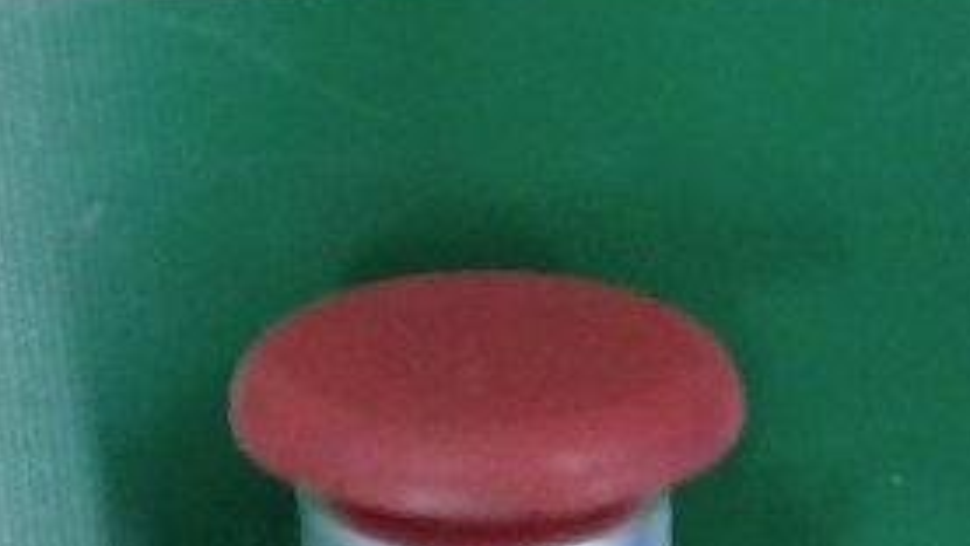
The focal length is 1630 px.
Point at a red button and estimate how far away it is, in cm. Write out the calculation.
Location: (467, 411)
Opposite edges: (232, 413), (744, 413)
Apparent size = 744 - 232 = 512 px
Real size ≈ 4.0 cm
Depth = focal length * real size / apparent size = 1630 * 4.0 / 512 = 12.7 cm
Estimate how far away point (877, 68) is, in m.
0.14
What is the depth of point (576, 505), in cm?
12.1
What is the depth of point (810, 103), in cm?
14.2
